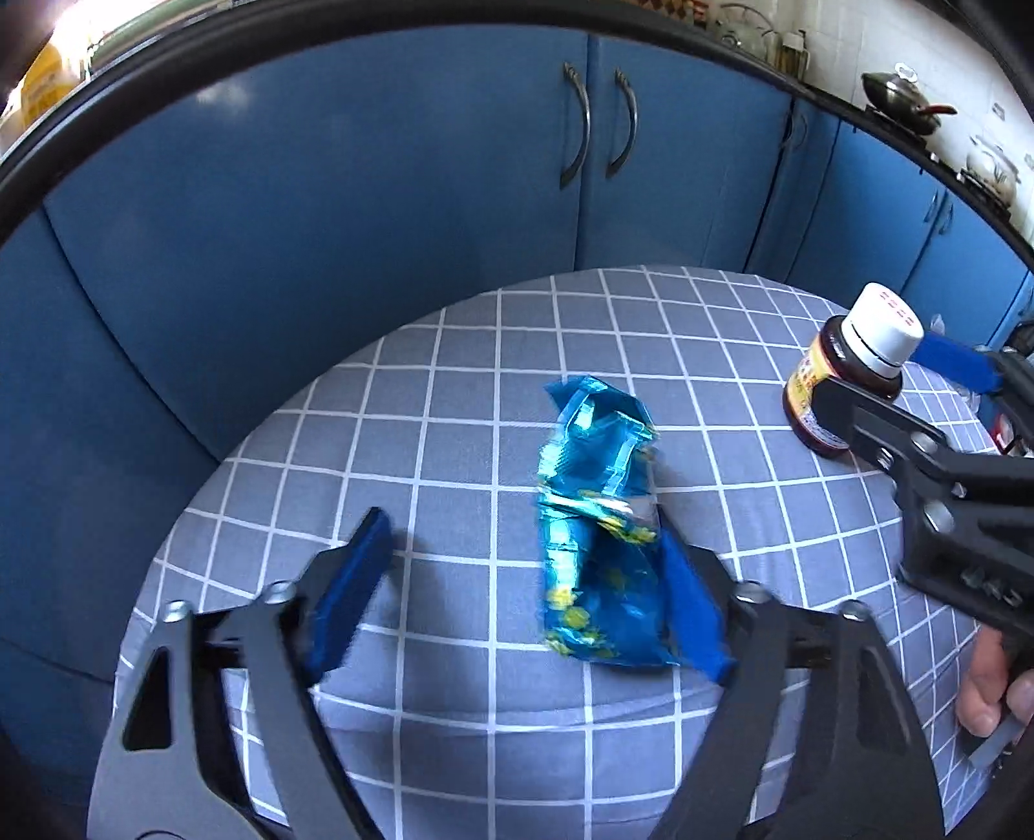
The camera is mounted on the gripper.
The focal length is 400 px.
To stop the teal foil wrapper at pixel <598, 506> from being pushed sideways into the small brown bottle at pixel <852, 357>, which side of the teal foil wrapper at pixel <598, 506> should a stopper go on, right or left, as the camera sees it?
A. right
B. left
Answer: A. right
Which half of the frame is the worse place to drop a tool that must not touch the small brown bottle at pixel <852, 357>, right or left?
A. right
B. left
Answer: A. right
